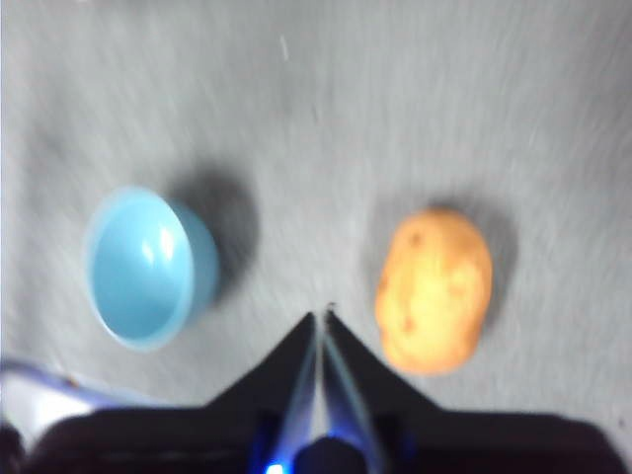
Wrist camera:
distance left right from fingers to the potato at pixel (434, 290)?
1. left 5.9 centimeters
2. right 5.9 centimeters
2
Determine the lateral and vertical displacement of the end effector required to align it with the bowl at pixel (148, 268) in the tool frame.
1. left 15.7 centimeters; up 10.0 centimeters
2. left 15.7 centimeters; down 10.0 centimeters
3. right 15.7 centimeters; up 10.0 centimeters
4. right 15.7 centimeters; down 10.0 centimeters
2
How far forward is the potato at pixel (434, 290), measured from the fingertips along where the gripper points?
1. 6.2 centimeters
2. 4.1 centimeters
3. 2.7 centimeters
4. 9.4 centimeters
4
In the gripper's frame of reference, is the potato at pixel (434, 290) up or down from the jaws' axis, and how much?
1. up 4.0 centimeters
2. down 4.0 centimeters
2
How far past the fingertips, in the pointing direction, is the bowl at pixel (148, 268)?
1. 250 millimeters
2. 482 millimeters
1
